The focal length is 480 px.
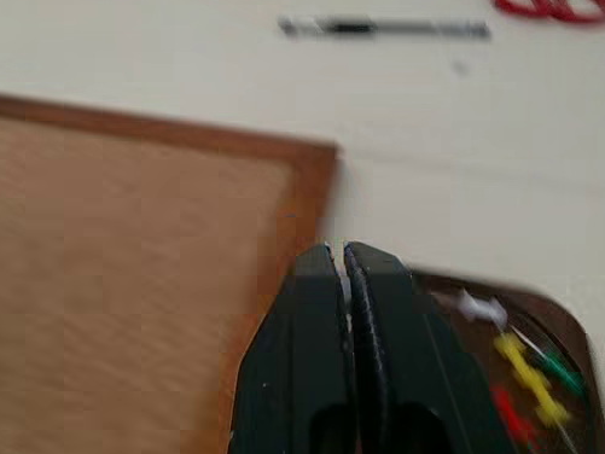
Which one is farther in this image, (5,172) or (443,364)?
(5,172)

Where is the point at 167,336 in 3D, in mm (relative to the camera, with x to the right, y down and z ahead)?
(-48, 39, 168)

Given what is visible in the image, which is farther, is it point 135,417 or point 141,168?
point 141,168

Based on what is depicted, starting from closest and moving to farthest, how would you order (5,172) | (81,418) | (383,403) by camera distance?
(383,403), (81,418), (5,172)

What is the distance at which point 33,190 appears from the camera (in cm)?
21.8

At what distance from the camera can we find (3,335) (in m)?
0.165

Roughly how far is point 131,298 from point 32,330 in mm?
35

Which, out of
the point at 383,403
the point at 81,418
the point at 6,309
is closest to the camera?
the point at 383,403

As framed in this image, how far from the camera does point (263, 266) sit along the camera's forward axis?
0.191m

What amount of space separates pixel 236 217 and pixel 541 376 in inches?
5.22

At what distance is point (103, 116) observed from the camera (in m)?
0.274

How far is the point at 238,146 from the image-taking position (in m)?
0.248

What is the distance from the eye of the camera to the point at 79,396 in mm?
151

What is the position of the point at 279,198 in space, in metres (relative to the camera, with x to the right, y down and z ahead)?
(-0.011, -0.013, 0.218)

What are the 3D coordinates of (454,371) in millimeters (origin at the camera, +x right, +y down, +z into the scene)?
(20, 19, 64)

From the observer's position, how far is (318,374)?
0.061m

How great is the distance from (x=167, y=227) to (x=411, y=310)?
0.498 ft

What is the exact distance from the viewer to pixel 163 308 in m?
0.176

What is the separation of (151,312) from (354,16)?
1.040 ft

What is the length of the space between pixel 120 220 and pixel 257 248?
6.3 cm

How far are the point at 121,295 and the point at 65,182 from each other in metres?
0.077

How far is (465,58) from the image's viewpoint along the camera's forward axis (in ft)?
1.138

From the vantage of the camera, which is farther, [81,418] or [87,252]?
[87,252]
